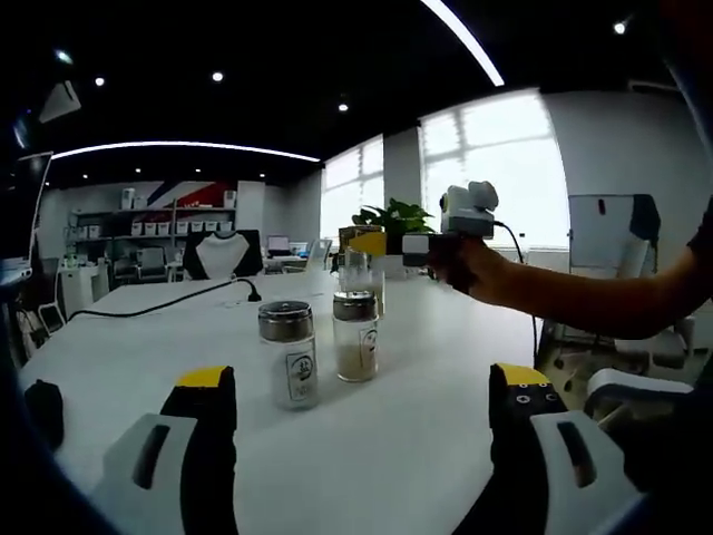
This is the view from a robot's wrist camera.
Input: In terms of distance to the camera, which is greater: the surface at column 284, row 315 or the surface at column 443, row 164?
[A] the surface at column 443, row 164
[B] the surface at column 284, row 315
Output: [A]
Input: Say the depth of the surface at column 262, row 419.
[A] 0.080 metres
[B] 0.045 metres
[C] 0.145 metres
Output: [C]
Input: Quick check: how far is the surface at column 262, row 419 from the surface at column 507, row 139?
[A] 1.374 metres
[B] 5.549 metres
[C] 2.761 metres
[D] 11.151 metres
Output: [C]
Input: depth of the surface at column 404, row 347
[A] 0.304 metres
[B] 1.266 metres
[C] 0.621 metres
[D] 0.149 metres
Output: [A]
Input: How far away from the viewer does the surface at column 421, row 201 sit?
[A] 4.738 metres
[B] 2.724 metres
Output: [B]
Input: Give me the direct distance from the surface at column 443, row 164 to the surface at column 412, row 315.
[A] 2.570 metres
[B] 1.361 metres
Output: [A]
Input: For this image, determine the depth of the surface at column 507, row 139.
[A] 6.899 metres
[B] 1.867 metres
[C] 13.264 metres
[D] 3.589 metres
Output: [B]
